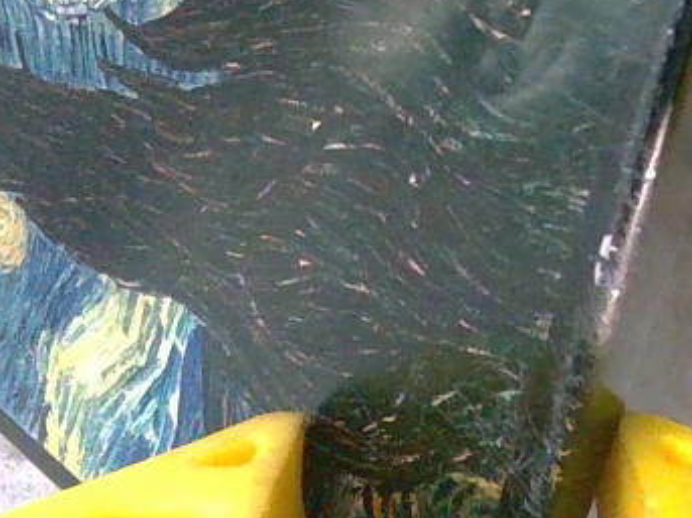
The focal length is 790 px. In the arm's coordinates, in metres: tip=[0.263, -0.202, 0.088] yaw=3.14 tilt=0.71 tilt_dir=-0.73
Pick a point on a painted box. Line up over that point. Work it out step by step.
Painted box: pixel (295, 85)
Spot straight below the gripper: (454, 464)
Gap right in the picture ≈ -0.014 m
Gap up in the picture ≈ 0.045 m
Picture right, in the arm's axes = (cos(yaw), sin(yaw)) = (cos(3.14), sin(3.14)) = (-1.000, 0.002)
Picture up, in the arm's axes = (-sin(yaw), cos(yaw)) = (-0.002, -1.000)
Move = gap right × picture right + gap up × picture up = -0.014 × (-1.000, 0.002) + 0.045 × (-0.002, -1.000) = (0.014, -0.045) m
Goal = tip + move = (0.263, -0.202) + (0.014, -0.045) = (0.277, -0.247) m
Distance to move = √(0.014² + (-0.045)²) = 0.047 m
Lined up before the move (within 0.02 m)? 0.047 ≥ 0.02, so no
